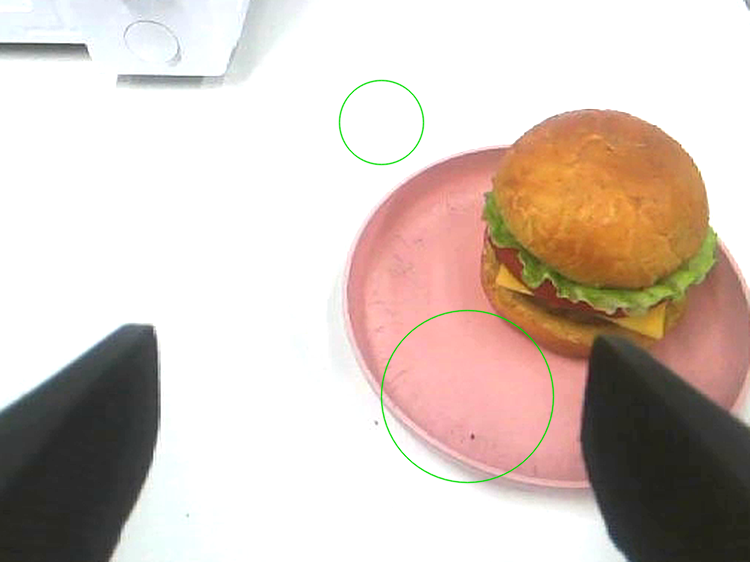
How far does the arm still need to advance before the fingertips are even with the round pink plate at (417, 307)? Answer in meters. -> 0.246 metres
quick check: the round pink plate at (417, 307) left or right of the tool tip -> Right
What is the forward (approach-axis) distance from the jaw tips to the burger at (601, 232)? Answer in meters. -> 0.195 metres
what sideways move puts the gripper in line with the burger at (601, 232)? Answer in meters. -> Right: 0.101 metres
